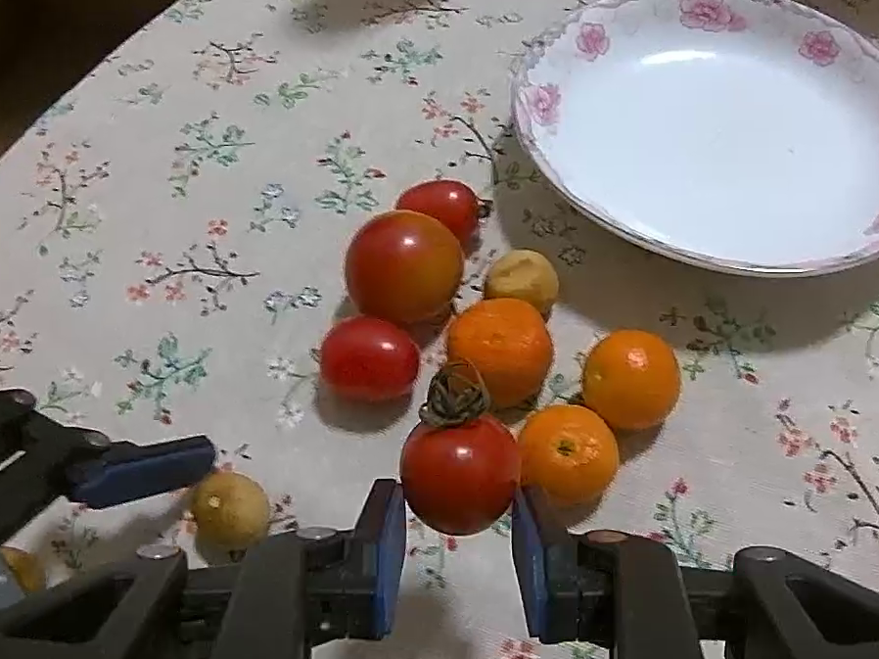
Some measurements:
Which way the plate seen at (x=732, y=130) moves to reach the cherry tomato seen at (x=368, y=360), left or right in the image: left.
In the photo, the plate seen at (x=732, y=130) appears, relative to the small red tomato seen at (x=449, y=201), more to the right.
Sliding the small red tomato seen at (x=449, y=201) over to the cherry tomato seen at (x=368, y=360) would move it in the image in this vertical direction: down.
